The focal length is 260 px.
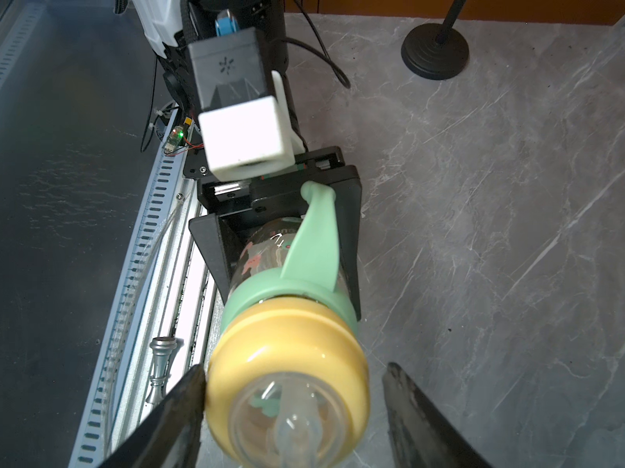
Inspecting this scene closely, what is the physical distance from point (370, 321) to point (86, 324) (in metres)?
0.378

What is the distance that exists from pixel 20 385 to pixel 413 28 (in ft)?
2.587

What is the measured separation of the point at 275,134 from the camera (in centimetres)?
9.3

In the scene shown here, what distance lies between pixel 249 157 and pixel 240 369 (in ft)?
0.217

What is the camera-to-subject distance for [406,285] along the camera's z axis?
0.366 metres

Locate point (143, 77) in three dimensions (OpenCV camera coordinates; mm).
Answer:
(-312, -270, 457)

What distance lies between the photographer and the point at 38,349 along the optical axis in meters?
0.321

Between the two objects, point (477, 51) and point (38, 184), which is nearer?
point (38, 184)

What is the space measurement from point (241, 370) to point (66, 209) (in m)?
0.470

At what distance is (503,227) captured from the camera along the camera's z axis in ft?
1.303

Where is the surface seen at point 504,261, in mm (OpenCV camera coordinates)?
(263, 35, 382)

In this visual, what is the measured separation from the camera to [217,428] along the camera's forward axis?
85 mm

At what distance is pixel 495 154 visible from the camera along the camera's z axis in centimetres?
43.4

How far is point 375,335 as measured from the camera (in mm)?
346

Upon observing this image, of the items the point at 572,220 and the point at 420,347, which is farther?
the point at 572,220

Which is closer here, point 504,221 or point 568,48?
point 504,221

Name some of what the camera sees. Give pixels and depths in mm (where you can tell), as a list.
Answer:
- mint two-handled ring (249, 291)
- pale yellow collar (284, 355): 80 mm

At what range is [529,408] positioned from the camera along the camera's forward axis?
0.330 metres
